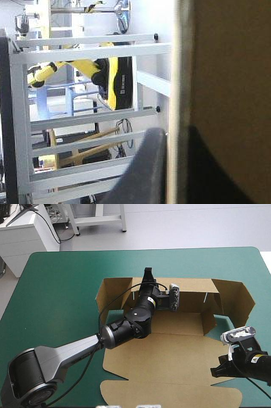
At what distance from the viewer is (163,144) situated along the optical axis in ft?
0.346

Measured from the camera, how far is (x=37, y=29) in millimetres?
5116

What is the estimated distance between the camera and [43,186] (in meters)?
2.079

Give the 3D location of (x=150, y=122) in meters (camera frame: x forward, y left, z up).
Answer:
(3.448, -0.135, -0.184)

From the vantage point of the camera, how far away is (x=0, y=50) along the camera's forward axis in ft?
5.982

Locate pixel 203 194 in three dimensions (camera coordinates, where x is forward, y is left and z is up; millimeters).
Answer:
(81, -14, -19)

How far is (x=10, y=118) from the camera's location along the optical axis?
76.22 inches

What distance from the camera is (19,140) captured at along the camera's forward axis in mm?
1989

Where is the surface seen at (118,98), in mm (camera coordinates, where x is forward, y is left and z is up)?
(3683, 157, 39)

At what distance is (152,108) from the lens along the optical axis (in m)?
3.309

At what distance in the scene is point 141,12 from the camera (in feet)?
10.338

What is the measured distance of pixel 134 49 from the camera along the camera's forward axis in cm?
219.2

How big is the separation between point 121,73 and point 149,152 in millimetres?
3522
